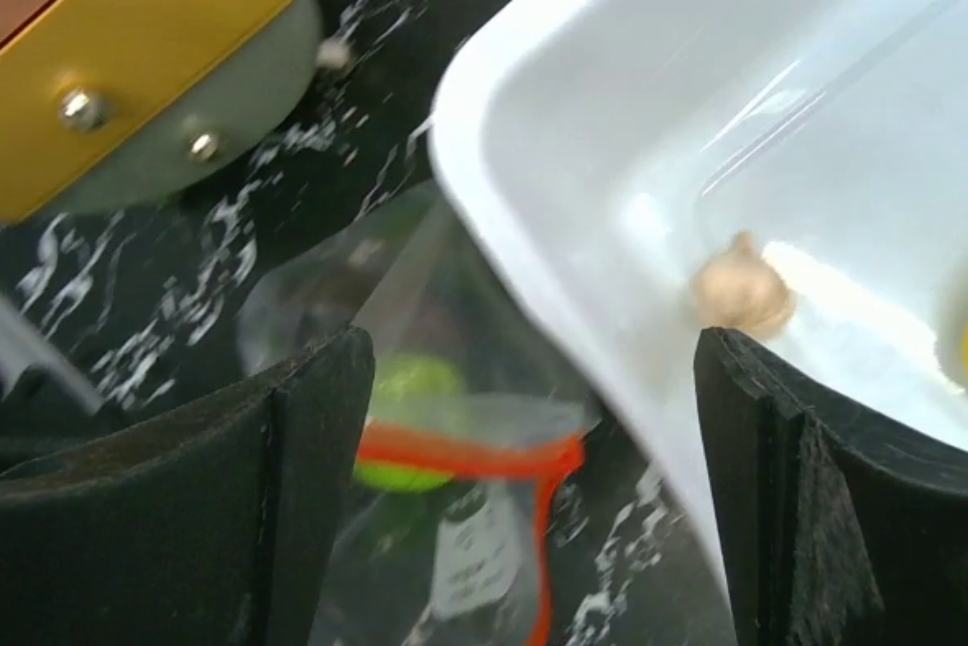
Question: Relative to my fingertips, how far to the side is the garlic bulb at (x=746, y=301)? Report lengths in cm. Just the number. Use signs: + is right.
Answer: 8.9

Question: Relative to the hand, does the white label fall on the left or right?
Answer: left

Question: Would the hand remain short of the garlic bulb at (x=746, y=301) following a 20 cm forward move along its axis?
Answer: No

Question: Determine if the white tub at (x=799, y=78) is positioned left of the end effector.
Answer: No

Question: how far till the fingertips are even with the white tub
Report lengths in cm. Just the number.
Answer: 22.0

